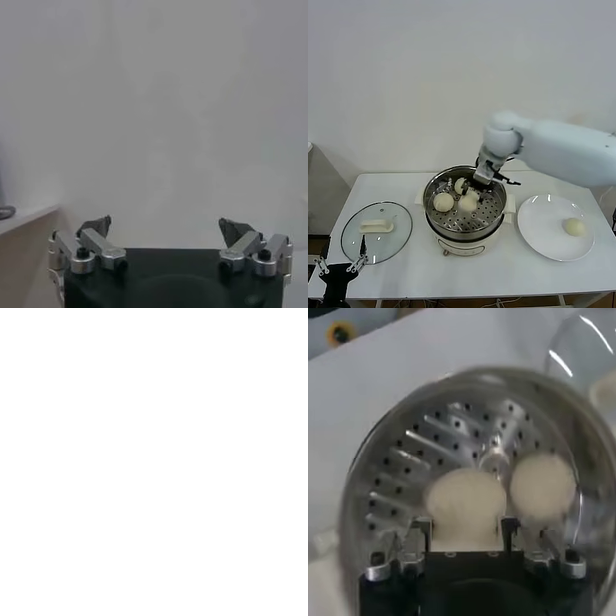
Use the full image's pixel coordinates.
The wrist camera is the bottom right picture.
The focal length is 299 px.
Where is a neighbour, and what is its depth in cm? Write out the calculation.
Location: (542, 483)
Endpoints: (528, 517), (557, 456)
Apparent span = sqrt((557 - 528)**2 + (517 - 456)**2) = 68 px
Physical span ~ 7.4 cm
Distance = focal length * physical span / apparent span = 299 * 7.4 / 68 = 32.5 cm
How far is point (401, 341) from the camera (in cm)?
46.2
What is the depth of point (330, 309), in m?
0.866
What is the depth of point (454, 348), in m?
0.485
